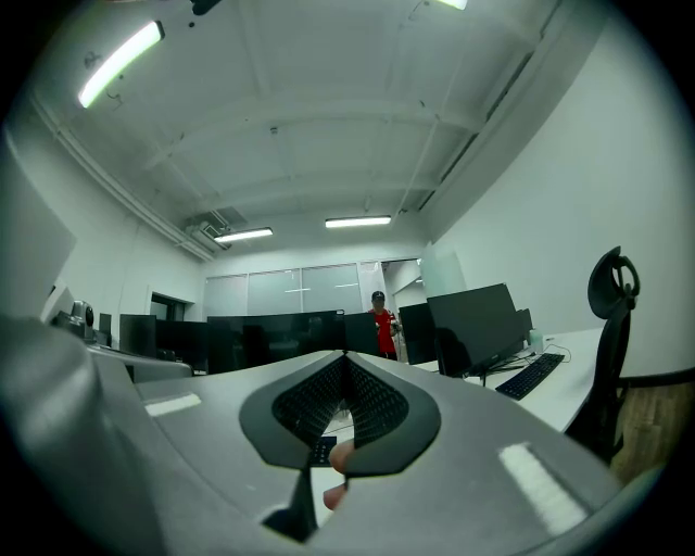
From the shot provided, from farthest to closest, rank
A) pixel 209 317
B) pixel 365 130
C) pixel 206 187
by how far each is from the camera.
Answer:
pixel 206 187, pixel 365 130, pixel 209 317

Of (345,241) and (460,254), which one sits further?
(345,241)

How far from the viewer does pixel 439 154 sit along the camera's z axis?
2203 mm

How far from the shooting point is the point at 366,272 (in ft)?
10.63

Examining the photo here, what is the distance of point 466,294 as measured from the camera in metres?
0.71

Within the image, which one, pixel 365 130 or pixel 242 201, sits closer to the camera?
pixel 365 130

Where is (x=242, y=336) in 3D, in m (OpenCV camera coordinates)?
(-0.422, 0.253, 0.569)

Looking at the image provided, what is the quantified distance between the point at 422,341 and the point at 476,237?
6.830 ft

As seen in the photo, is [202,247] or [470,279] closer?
[470,279]

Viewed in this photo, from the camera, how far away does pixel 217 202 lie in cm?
241.1

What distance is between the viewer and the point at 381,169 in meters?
2.57

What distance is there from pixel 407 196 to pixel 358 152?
1.55 m

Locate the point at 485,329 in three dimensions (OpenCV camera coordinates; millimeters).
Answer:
(674, 275, 637)

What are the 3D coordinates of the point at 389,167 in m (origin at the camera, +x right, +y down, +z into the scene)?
(0.721, -1.834, 2.517)

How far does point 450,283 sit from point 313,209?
121.02 inches

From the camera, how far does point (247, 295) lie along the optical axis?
2.97m

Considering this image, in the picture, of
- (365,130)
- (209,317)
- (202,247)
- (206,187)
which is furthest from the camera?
(202,247)

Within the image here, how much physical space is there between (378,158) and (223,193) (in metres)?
2.85

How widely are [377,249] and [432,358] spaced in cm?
273.4

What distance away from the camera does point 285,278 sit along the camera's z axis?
3.14 m

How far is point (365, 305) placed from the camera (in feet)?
9.96

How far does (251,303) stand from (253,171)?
2.41 m

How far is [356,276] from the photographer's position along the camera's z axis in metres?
3.21
